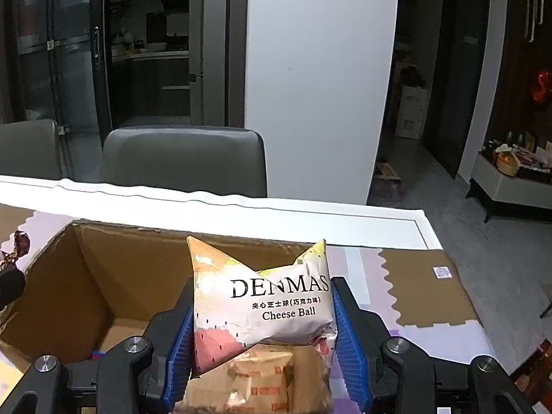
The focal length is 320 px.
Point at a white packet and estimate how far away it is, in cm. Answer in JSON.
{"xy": [266, 306], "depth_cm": 9.4}
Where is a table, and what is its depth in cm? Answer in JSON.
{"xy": [168, 201], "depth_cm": 59.8}
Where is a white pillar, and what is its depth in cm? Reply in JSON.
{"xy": [322, 27], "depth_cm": 109.8}
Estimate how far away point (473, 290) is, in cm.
135.1
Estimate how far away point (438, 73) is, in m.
2.719
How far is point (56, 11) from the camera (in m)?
1.191
